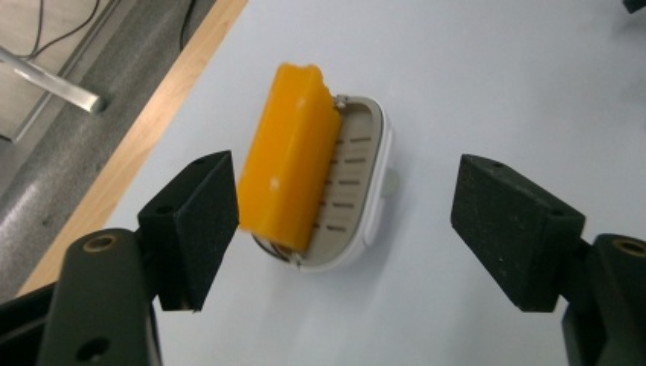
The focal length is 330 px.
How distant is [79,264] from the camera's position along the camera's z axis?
0.207 feet

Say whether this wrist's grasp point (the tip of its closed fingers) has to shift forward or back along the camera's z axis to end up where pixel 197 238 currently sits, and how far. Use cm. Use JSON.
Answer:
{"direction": "back", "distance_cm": 2.7}

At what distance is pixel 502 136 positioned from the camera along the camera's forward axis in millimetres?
262

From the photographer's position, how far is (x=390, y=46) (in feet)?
1.021

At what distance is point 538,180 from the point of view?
0.808ft

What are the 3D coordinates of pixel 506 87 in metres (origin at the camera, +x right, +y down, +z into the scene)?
(0.153, -0.080, 0.274)

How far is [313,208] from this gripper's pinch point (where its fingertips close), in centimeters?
12.8

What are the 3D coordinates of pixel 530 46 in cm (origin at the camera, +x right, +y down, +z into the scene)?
(17.9, -11.8, 28.2)

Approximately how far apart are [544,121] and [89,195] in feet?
1.442

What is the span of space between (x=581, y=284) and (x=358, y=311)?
0.624ft

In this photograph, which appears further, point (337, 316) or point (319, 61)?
point (319, 61)

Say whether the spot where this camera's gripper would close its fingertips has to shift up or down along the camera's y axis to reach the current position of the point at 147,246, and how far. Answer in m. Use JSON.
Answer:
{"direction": "down", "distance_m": 0.019}

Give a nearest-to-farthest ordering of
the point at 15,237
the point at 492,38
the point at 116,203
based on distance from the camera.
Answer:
the point at 492,38, the point at 116,203, the point at 15,237

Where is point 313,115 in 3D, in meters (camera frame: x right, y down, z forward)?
(-0.007, -0.045, 0.219)

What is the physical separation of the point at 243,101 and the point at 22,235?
4.333 ft

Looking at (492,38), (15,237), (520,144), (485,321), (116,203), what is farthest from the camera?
(15,237)

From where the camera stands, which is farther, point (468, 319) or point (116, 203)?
point (116, 203)

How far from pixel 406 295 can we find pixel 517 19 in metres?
0.260

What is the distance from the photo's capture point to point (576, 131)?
0.828ft

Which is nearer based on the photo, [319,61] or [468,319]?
[468,319]

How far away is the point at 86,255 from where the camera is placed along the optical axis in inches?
2.58

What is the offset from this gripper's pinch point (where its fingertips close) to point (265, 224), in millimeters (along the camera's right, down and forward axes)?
(-39, 30, 93)

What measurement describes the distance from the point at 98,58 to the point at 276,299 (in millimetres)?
1568

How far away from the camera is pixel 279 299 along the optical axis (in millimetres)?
257

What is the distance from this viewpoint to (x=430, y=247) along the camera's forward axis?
0.811ft

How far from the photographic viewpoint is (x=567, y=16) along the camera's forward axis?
0.285 m

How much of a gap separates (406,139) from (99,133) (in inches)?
52.57
